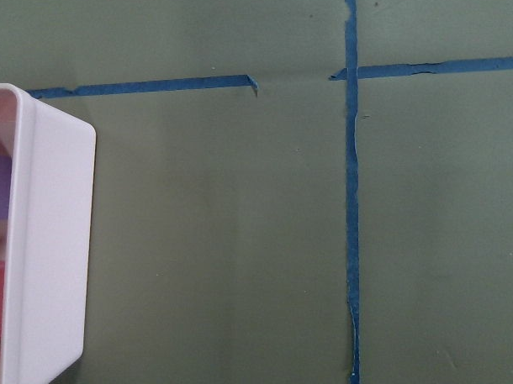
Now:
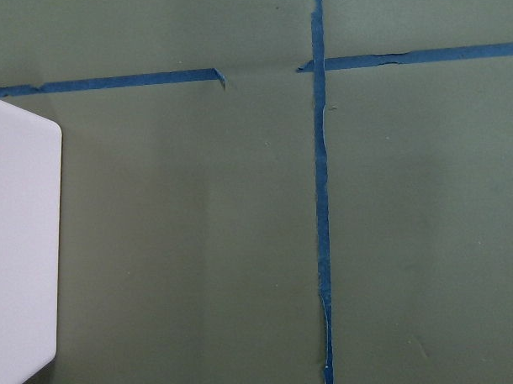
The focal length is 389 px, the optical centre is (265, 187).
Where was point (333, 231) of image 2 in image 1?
[363, 239]
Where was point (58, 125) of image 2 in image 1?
[92, 127]
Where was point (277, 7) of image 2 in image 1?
[311, 16]
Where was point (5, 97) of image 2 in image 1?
[40, 99]
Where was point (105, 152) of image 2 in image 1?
[137, 155]
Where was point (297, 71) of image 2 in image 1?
[329, 78]
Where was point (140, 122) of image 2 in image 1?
[172, 126]
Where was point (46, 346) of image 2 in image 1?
[74, 345]
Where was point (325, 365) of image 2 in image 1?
[352, 373]
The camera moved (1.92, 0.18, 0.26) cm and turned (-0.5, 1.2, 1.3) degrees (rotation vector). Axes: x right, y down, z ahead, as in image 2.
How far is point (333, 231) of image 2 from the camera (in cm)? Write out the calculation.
Match in image 1: (363, 239)
Lens distortion: small
Corrected for the turn = (363, 239) rotated by (0.5, -1.2, -1.3) degrees = (355, 233)
Disparity in x = 355 - 333 = 22 px
Pixels from centre = 355 - 265 = 90 px
Depth = (focal length · move right - pixels from centre · move ahead) / disparity = (389 · 1.92 - 90 · 0.26) / 22 = (746.88 - 23.4) / 22 = 723.48 / 22 = 32.9 cm
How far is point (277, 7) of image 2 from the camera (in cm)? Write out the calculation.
Match in image 1: (311, 16)
Lens distortion: small
Corrected for the turn = (311, 16) rotated by (0.5, -1.2, -1.3) degrees = (299, 11)
Disparity in x = 299 - 277 = 22 px
Pixels from centre = 299 - 265 = 34 px
Depth = (focal length · move right - pixels from centre · move ahead) / disparity = (389 · 1.92 - 34 · 0.26) / 22 = (746.88 - 8.84) / 22 = 738.04 / 22 = 33.5 cm
